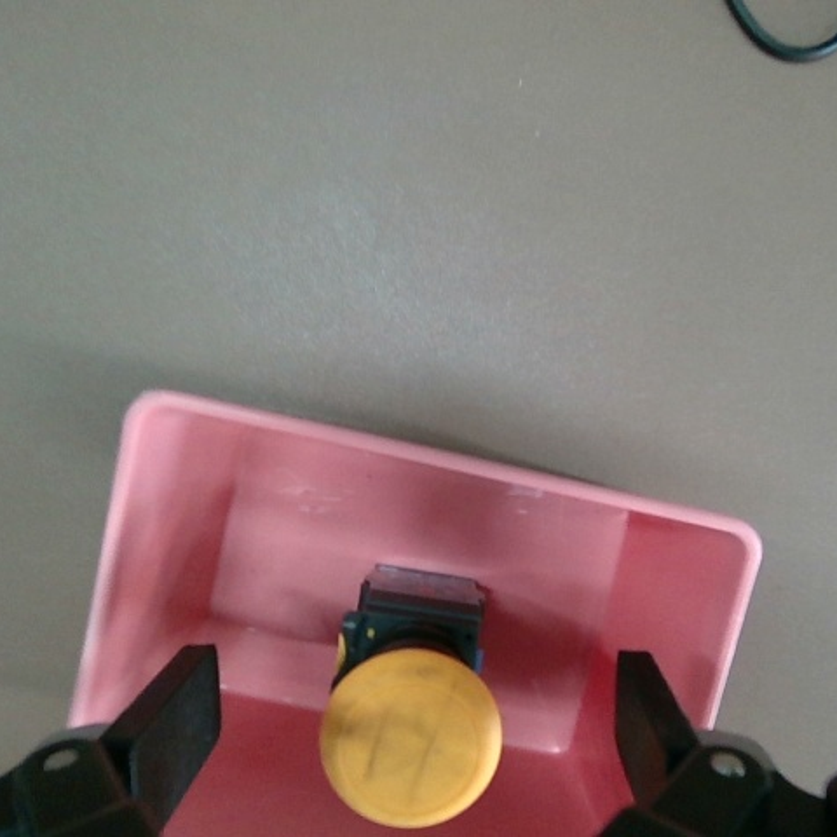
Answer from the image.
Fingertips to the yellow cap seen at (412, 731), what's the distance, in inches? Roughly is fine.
1
